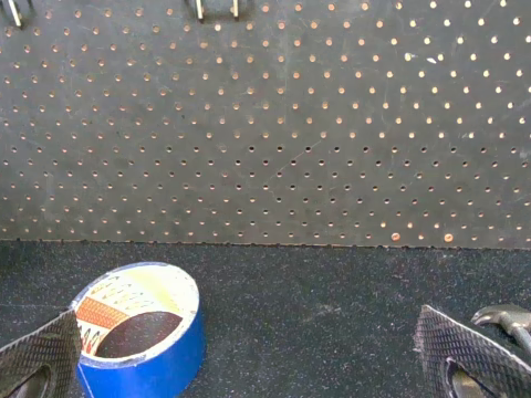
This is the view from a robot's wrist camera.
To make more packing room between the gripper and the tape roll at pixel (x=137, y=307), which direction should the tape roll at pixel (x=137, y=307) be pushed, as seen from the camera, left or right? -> left
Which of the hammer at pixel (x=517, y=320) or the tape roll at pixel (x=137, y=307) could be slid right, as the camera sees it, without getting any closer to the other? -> the hammer
